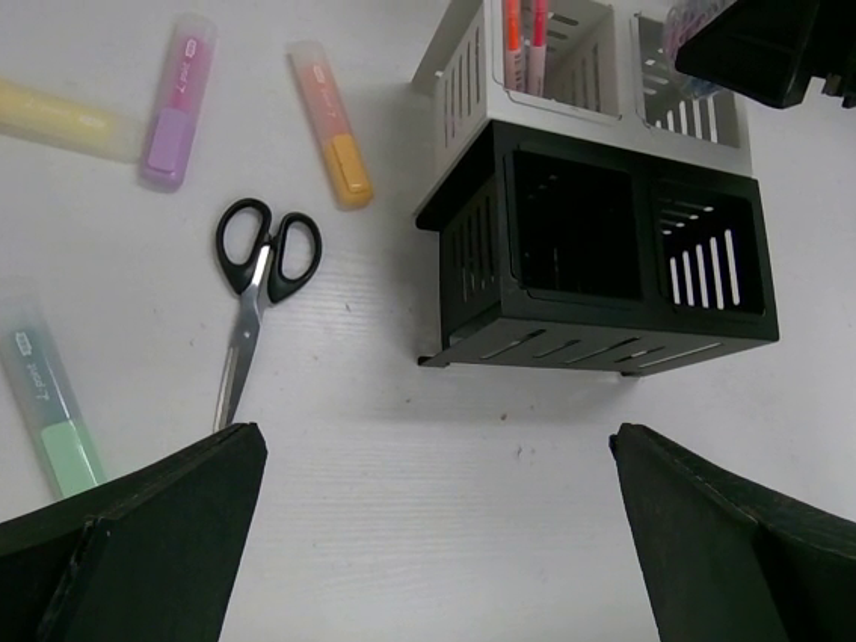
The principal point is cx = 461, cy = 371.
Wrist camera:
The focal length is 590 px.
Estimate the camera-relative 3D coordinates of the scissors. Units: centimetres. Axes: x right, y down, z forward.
-12.4, -5.5, 36.7
